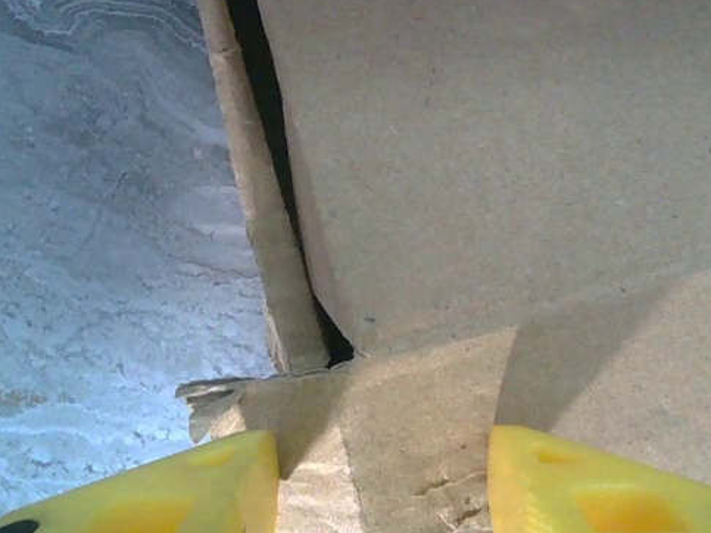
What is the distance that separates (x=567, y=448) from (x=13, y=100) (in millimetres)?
147

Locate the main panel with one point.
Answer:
[555, 80]

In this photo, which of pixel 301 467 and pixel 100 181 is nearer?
pixel 301 467

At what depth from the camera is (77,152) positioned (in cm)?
14.7

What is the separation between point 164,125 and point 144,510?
4.15 inches

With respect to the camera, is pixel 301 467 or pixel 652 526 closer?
pixel 652 526

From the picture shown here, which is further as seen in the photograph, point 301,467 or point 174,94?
point 174,94

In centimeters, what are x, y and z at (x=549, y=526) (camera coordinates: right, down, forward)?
(2.1, 2.8, 6.3)

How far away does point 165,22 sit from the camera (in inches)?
5.90

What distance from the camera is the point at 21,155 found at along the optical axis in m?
0.144

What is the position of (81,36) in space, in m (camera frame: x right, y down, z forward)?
(-0.070, -0.059, 0.146)

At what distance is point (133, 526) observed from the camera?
0.074 metres

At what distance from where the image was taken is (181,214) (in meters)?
0.153

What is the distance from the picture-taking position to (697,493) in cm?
6.6

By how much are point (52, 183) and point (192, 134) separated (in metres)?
0.037

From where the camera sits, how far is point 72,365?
0.487 ft

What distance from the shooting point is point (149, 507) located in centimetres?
7.3

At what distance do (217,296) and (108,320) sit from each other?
0.091 ft
